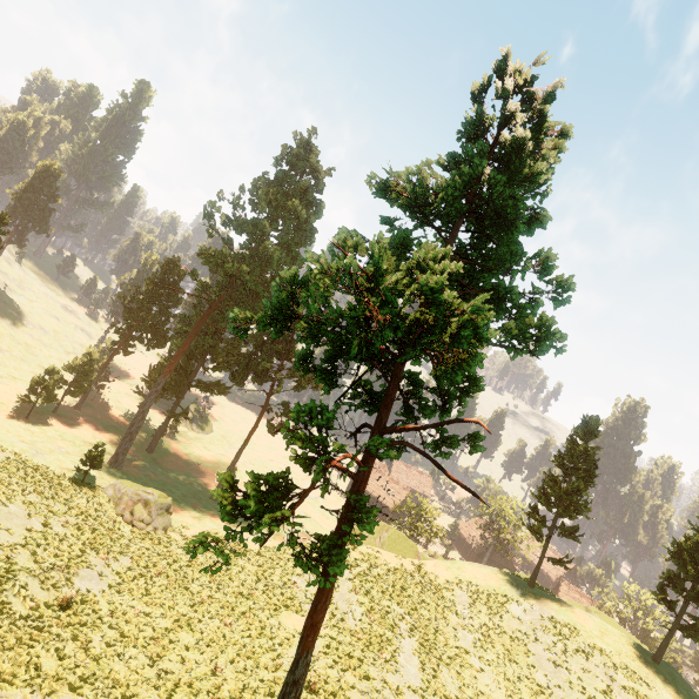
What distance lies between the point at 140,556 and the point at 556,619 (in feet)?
103

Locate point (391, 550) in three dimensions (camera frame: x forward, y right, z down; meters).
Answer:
(35.37, 3.98, 18.53)

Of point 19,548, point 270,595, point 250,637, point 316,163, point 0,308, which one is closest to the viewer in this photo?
point 19,548

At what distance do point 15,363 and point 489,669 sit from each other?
6799 centimetres

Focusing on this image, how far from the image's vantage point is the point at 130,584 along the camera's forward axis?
70.9ft

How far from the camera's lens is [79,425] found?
47013 millimetres

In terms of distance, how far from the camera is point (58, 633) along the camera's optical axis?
48.4 ft

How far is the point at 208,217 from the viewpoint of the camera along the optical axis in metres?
39.4

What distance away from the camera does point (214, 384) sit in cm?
5044

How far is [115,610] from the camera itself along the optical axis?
18538mm

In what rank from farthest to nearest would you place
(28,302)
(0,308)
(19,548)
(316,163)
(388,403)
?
1. (28,302)
2. (0,308)
3. (316,163)
4. (19,548)
5. (388,403)

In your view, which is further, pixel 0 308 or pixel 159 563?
pixel 0 308

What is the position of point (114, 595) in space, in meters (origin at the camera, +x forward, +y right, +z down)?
(19.68, -11.89, 12.40)

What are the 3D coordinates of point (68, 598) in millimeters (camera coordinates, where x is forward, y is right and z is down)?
(16350, -11780, 10422)

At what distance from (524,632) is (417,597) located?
8.23 meters

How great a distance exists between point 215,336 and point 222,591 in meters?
34.4

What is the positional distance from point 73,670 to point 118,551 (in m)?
11.3

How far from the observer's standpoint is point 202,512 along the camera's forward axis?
132ft

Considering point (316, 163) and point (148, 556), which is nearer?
point (148, 556)

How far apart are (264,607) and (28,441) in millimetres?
28294

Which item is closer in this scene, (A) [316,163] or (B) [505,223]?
(B) [505,223]

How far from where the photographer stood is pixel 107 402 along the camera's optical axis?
198 ft

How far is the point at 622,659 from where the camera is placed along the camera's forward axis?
27444mm
